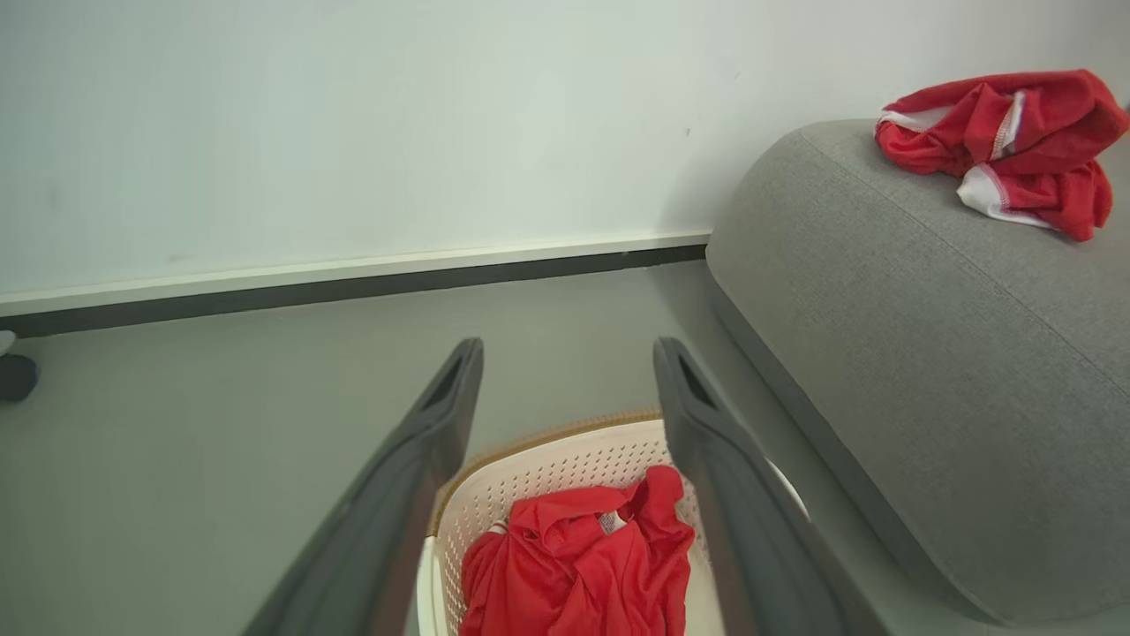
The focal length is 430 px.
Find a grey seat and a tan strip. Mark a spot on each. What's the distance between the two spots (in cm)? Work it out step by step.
Grey seat: pixel (928, 321), depth ≈ 38.7 cm
Tan strip: pixel (562, 431), depth ≈ 39.2 cm
Offset across the image ≈ 35.5 cm
Depth offset = 39.2 − 38.7 = 0.5 cm
Total distance = √(offset across the image² + depth offset²) = √(35.5² + 0.5²) = 35.5 cm
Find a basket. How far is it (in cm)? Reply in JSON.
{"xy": [598, 453], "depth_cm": 43.6}
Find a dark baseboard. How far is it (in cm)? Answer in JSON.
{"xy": [174, 310], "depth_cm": 55.9}
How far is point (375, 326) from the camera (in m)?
0.626
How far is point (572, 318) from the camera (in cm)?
70.0
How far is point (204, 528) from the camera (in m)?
0.419
